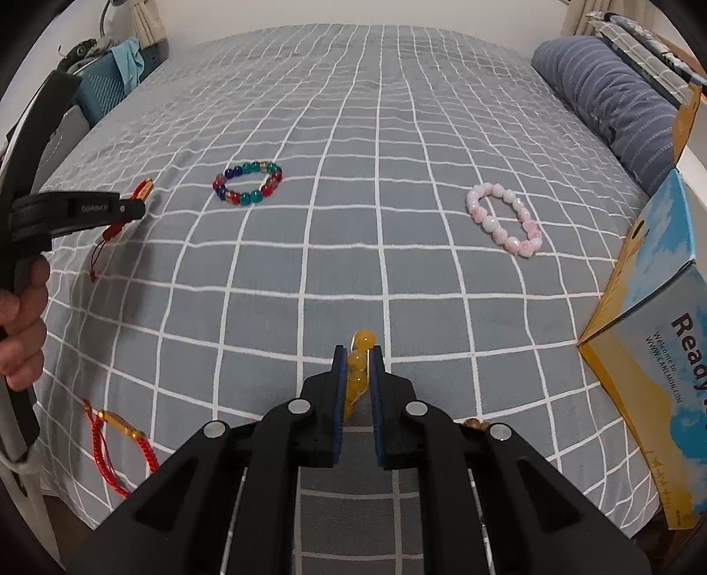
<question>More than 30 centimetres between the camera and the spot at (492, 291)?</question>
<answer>No</answer>
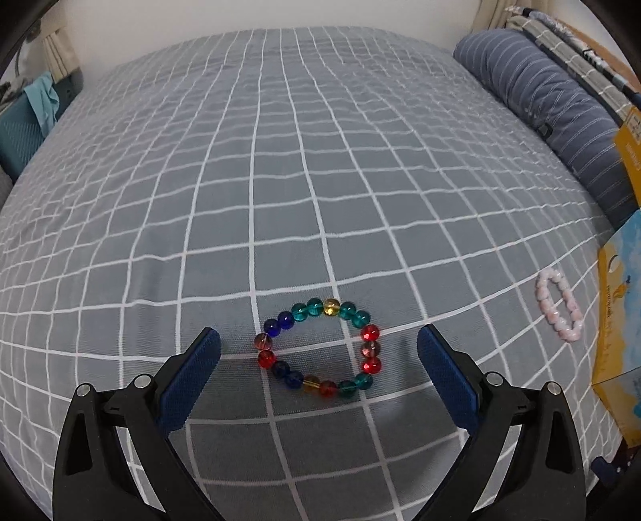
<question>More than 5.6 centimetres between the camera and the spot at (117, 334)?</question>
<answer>Yes</answer>
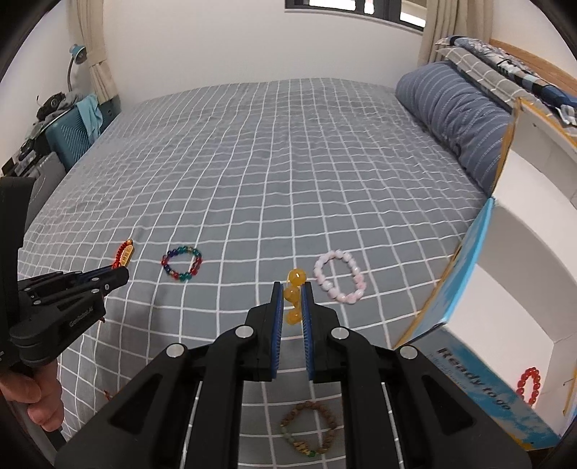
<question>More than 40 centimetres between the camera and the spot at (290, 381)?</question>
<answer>No</answer>
